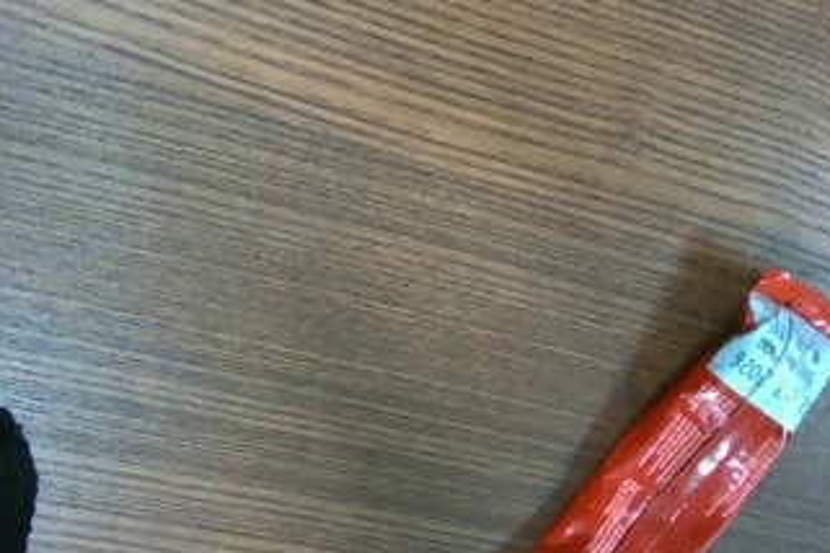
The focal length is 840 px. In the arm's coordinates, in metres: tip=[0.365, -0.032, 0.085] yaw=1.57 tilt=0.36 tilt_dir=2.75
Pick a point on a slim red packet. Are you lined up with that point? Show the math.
Slim red packet: at (660, 502)
Going straight down, the gripper lands at: (386, 252)
Offset right in the image: about 0.064 m
Offset up in the image: about -0.060 m
Image right, in the arm's axes = (cos(yaw), sin(yaw)) = (cos(1.57), sin(1.57)) = (0.001, 1.000)
Image up, in the arm's axes = (-sin(yaw), cos(yaw)) = (-1.000, 0.001)
Move = offset right * image right + offset up * image up = 0.064 * (0.001, 1.000) + (-0.060) * (-1.000, 0.001) = (0.060, 0.064) m
Goal = tip + move = (0.365, -0.032) + (0.060, 0.064) = (0.425, 0.032) m
Distance to move = sqrt(0.060^2 + 0.064^2) = 0.088 m
Lined up (within 0.02 m)? 0.088 >= 0.02, so no
